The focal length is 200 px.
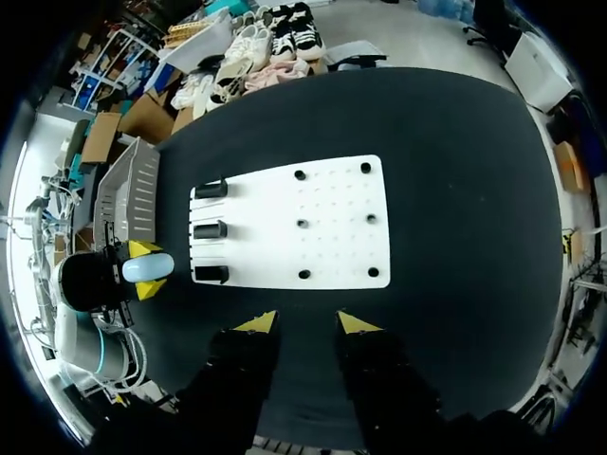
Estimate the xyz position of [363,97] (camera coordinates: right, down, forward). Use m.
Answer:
(0.082, -0.207, 0.232)

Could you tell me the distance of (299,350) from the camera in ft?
0.818

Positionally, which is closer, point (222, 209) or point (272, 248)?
point (272, 248)

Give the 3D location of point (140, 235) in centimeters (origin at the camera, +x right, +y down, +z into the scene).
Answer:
(-33.5, -0.5, 29.9)

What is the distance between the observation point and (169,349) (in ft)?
1.092

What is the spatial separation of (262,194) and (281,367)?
0.838ft

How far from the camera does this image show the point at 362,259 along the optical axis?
222 mm

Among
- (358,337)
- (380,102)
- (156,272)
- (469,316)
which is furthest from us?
(380,102)

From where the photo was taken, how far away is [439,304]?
0.202m

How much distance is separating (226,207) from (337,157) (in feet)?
0.561

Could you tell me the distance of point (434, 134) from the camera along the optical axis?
8.08 inches

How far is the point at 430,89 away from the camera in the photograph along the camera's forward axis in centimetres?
20.3

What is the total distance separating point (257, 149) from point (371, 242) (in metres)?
0.209

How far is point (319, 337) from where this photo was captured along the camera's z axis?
0.242m

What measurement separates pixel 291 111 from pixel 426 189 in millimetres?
222

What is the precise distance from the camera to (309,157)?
251 mm

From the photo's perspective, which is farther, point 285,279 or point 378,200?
point 285,279

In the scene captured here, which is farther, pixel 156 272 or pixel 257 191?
pixel 257 191

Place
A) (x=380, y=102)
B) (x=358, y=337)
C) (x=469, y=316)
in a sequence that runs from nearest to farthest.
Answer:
(x=358, y=337) < (x=469, y=316) < (x=380, y=102)

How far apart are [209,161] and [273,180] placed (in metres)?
0.147

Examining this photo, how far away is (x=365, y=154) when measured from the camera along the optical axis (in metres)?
0.232

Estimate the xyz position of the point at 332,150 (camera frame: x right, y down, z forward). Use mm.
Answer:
(32, -115, 243)

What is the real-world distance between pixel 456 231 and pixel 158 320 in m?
0.583
